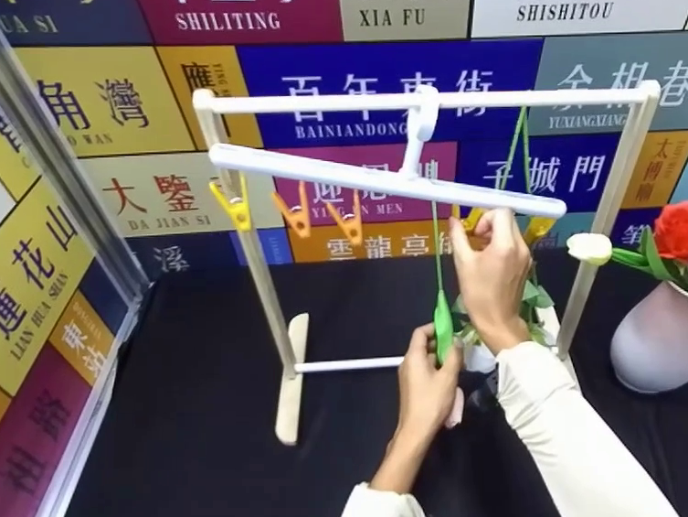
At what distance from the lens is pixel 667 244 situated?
50.5 centimetres

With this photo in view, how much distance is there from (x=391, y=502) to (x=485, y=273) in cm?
23.7

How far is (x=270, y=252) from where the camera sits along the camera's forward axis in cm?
96.4

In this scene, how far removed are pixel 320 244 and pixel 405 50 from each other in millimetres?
414

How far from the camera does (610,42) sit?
2.070 feet

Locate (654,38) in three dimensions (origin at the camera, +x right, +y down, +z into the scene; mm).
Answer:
(442, -317, 623)

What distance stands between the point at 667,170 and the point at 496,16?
453mm

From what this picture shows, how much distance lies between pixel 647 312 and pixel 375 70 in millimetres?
501

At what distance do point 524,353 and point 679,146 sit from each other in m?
0.592

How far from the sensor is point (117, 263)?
3.118ft

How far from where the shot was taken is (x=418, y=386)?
0.524 metres

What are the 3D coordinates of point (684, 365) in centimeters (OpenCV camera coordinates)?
(46.5, 14.8, 59.6)

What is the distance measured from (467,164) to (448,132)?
7.4 centimetres

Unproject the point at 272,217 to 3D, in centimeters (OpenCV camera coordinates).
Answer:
(-12.9, -7.6, 92.0)

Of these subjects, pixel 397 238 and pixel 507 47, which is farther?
pixel 397 238

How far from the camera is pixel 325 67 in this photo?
684 mm

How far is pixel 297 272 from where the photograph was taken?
3.142 feet

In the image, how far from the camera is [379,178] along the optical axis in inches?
19.23

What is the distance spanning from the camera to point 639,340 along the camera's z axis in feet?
1.983
